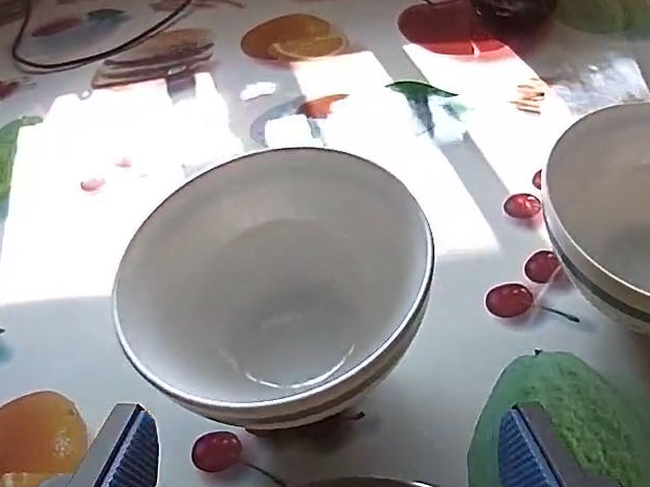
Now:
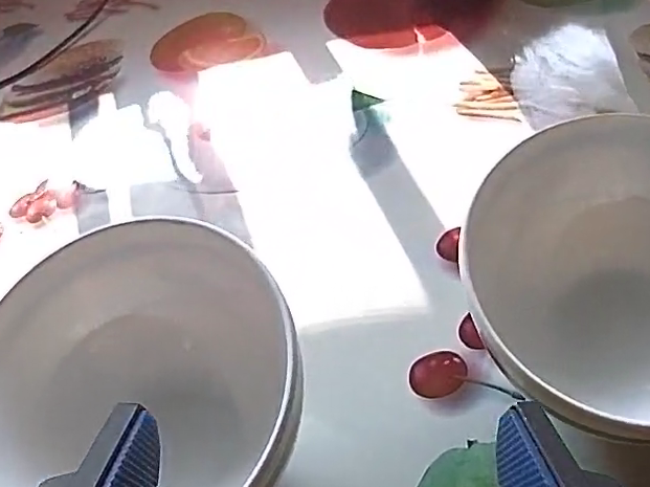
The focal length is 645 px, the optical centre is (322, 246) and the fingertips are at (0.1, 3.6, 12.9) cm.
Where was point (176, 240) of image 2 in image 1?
[316, 166]
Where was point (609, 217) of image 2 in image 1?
[648, 181]
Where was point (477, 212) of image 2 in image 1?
[551, 166]
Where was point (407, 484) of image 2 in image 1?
[487, 382]
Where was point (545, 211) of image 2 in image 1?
[601, 170]
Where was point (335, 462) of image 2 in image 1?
[426, 364]
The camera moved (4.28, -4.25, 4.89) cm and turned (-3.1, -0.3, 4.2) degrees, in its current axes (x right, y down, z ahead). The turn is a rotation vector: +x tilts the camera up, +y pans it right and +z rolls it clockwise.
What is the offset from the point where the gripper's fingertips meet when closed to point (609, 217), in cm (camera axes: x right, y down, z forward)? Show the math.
Match in image 1: (648, 181)
Lens distortion: too large to triangulate
Depth ≈ 20.4 cm
Right of the camera ≈ 9.8 cm
Down from the camera ≈ -1.0 cm
Offset = (right, down, depth) − fingertips = (9.8, -1.0, 20.4) − (0.1, 3.6, 12.9) = (9.7, -4.6, 7.5) cm
Between the fingers? no
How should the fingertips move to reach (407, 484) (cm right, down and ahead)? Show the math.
Match in image 1: (487, 382)
Lens distortion: significant, but it mostly cancels in the depth
Without the rotation = (487, 382) rotated by (3.1, 0.3, -4.2) degrees = (497, 334)
Parallax in y = 334 − 484 = -150 px
Pixels from centre = 334 − 246 = 88 px
Depth = (focal length × move down − pixels from centre × move ahead) / parallax = (645 × (-4.25) − 88 × 4.89) / (-150) = (-2741.25 − 430.32) / (-150) = -3171.57 / (-150) = 21.1 cm
Right of the camera ≈ 2.9 cm
Down from the camera ≈ 8.2 cm
Offset = (right, down, depth) − fingertips = (2.9, 8.2, 21.1) − (0.1, 3.6, 12.9) = (2.8, 4.6, 8.2) cm
Between the fingers? no
